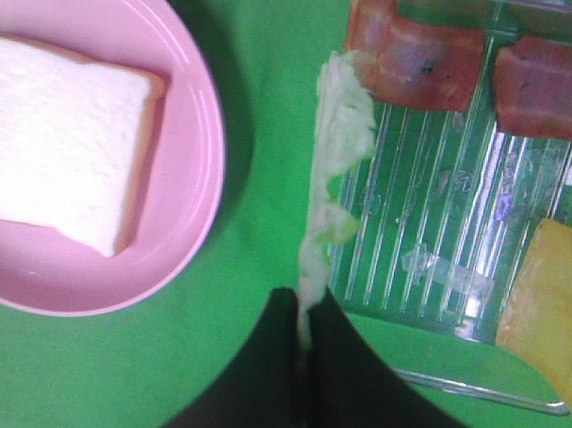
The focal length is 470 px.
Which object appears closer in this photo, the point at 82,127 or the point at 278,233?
the point at 82,127

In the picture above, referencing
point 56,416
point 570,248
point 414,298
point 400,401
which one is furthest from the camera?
point 56,416

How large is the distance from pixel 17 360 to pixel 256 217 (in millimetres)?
201

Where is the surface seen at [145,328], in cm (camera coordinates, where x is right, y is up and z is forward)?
(-9.2, -7.5, 31.3)

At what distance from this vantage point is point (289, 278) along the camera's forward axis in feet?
0.955

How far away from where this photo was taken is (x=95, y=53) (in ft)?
0.860

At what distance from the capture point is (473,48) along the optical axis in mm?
240

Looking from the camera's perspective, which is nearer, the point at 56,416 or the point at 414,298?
the point at 414,298

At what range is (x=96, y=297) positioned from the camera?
0.938ft

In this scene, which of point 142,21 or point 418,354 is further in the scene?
point 418,354

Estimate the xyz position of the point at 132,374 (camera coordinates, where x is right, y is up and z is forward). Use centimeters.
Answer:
(-10.3, -10.8, 32.4)

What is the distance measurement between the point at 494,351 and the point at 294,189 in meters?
0.153

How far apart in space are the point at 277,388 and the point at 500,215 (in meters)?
0.224

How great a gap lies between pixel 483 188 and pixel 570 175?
0.044 meters

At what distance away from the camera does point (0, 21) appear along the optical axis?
0.263 m

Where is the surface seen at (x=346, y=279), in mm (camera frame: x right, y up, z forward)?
(36, -40, 285)

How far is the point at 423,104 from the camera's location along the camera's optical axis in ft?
0.817

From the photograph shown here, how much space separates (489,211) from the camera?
26.3 cm

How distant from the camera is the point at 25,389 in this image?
13.35 inches

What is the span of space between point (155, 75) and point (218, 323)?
15.6cm

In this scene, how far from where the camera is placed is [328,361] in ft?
0.275

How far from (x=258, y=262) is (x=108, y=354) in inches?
4.88

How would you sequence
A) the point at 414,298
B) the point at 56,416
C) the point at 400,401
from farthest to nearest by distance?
the point at 56,416 > the point at 414,298 > the point at 400,401
